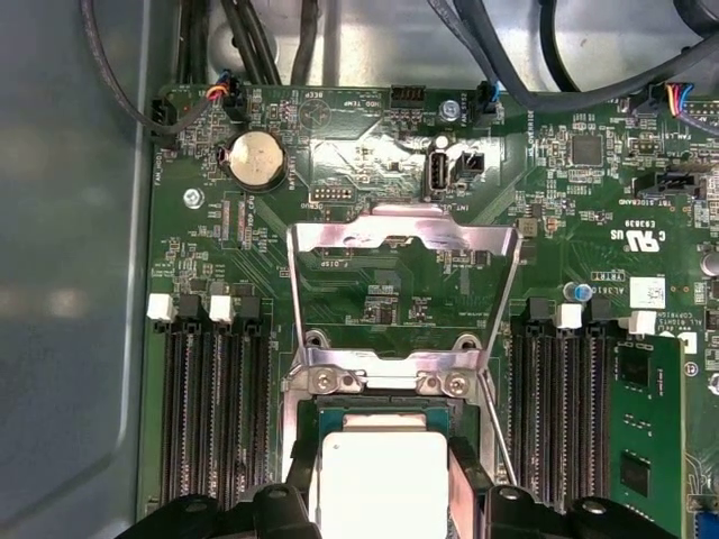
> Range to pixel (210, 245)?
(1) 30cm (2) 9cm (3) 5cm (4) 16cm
4
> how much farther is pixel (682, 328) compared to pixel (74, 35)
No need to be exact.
4cm
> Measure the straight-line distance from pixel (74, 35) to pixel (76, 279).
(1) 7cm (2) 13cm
1
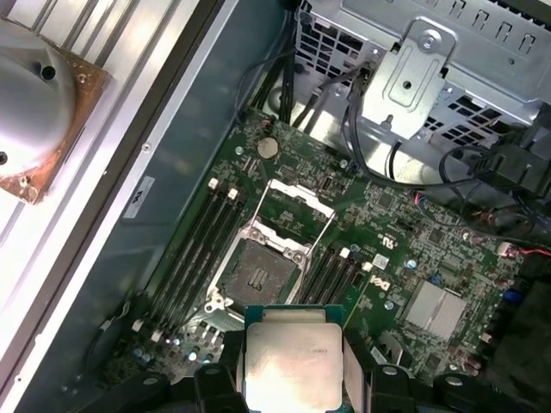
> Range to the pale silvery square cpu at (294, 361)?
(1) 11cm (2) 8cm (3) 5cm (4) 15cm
4
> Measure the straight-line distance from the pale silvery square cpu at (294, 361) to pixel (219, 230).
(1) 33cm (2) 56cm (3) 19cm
3
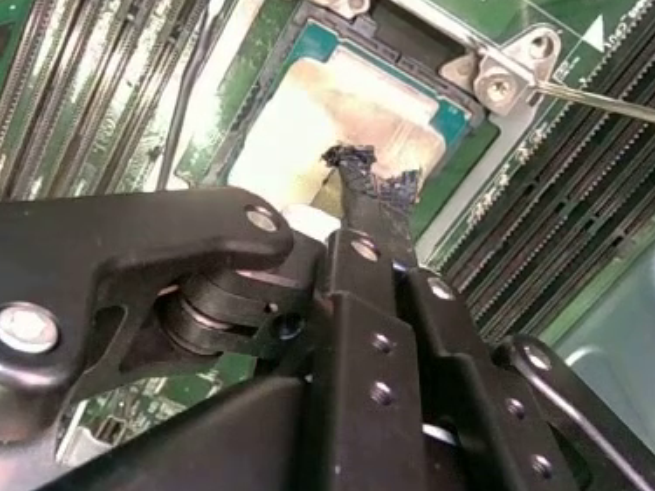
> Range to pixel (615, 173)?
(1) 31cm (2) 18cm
2
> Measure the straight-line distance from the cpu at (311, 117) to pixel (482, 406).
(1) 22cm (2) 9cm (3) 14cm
2
